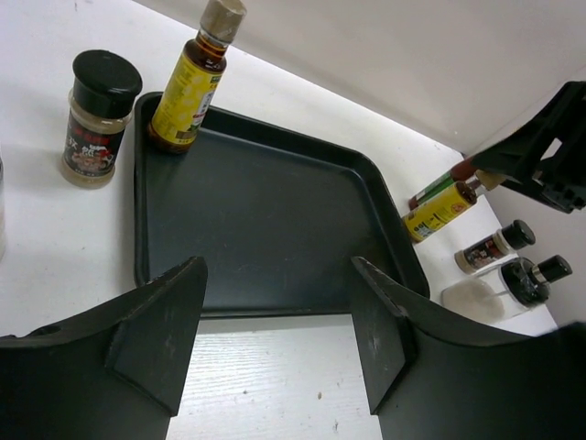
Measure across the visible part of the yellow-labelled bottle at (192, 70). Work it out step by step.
Actual size ≈ 3.6 cm
Endpoints: (177, 64), (218, 82)
Apparent size = √((218 − 177)² + (82 − 64)²) = 45 px
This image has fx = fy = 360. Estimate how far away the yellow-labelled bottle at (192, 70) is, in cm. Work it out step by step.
Distance = focal length × actual size / apparent size = 360 × 3.6 / 45 = 28.8 cm
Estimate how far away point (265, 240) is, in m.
0.36
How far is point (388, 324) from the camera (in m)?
0.09
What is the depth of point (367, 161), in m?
0.53
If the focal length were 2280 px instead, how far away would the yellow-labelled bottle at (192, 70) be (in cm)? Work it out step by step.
Distance = focal length × actual size / apparent size = 2280 × 3.6 / 45 = 182.4 cm
